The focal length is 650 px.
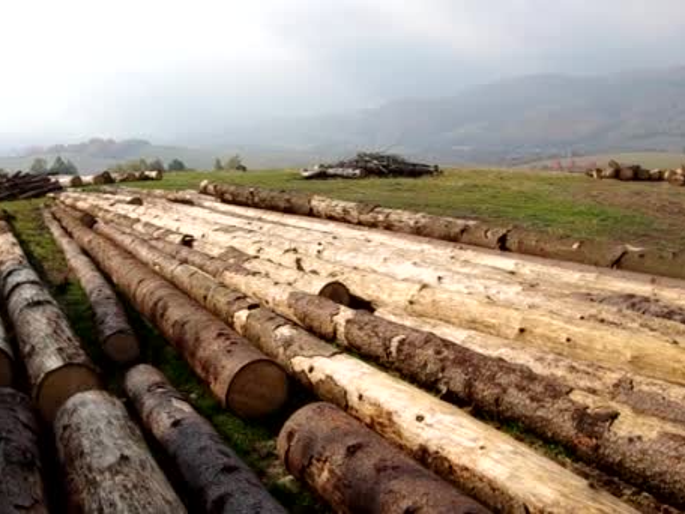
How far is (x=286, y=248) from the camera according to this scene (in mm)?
11095

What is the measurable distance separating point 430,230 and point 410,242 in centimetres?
156

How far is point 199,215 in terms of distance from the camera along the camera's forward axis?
52.4 feet

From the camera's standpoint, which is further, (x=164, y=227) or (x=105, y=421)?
(x=164, y=227)

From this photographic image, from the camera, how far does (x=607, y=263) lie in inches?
393

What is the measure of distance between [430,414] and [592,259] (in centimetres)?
625

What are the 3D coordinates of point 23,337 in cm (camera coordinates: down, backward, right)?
(87, -698, -344)

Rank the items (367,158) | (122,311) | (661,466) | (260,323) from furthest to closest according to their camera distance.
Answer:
(367,158) > (122,311) > (260,323) > (661,466)

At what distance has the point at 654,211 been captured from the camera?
701 inches

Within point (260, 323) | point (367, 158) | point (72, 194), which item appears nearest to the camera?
point (260, 323)

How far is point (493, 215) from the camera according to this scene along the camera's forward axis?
1661 cm

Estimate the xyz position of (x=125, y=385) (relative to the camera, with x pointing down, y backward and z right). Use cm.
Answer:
(132, -667, -223)

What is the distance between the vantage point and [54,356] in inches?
243

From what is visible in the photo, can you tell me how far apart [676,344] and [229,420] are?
13.6 ft

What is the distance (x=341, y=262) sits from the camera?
10.4 metres

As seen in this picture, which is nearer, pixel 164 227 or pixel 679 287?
pixel 679 287

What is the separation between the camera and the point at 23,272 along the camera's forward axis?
993cm

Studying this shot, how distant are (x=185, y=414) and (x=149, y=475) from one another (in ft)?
4.42

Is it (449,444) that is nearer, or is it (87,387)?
(449,444)

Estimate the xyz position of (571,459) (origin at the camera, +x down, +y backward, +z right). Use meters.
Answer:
(1.56, -5.07, 1.77)

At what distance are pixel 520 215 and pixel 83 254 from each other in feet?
34.0

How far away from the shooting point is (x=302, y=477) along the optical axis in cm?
506

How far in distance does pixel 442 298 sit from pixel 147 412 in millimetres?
3626
